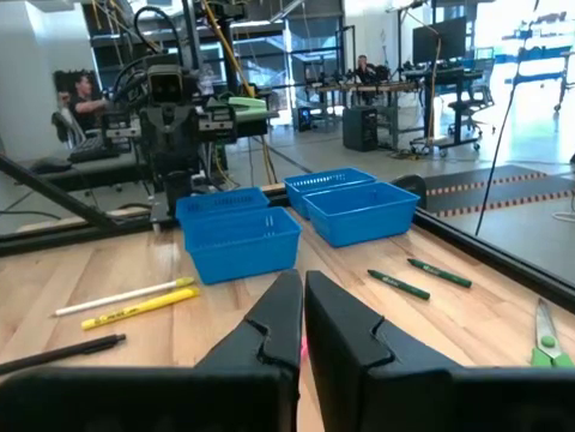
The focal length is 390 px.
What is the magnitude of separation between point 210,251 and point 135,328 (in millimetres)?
126

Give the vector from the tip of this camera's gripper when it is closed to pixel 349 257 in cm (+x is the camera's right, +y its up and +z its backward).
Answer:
(8.0, -3.8, -43.8)

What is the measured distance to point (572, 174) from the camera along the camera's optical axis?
11.523ft

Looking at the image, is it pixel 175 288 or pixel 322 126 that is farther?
pixel 322 126

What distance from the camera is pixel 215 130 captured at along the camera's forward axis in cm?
54.8

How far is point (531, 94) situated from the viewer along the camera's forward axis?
4.89 metres

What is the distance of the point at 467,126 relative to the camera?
16.289 feet

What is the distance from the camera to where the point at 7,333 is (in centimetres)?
43.6

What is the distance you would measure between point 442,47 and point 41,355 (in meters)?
4.76

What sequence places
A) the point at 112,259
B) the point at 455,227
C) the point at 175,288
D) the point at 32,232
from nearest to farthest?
the point at 175,288 < the point at 455,227 < the point at 112,259 < the point at 32,232

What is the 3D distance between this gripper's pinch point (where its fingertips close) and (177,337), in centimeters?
33.6

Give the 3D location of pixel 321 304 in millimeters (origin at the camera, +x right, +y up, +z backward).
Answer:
(8, -20, -89)

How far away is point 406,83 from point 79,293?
4771mm

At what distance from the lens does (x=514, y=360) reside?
338 millimetres

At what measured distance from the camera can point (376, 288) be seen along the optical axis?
1.528ft

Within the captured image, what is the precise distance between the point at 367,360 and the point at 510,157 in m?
4.70

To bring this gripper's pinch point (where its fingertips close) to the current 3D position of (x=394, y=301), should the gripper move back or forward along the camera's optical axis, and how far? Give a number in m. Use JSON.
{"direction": "forward", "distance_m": 0.326}

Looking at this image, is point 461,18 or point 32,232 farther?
point 461,18

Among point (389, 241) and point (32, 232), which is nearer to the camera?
point (389, 241)

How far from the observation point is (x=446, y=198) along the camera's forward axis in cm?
329.7

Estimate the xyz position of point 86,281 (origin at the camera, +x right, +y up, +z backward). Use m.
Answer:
(-0.290, -0.095, -0.547)

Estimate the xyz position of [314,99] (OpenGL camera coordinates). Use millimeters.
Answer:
(380, 1672, -5610)

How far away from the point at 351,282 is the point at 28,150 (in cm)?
575.4

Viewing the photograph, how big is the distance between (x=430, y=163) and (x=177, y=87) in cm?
423.4

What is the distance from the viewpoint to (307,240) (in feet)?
2.01

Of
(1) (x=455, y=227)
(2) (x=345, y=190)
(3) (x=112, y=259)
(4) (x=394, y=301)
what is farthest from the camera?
(2) (x=345, y=190)

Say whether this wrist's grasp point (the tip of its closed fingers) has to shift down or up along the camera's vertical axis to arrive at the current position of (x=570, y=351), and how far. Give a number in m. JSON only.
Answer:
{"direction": "down", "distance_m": 0.097}
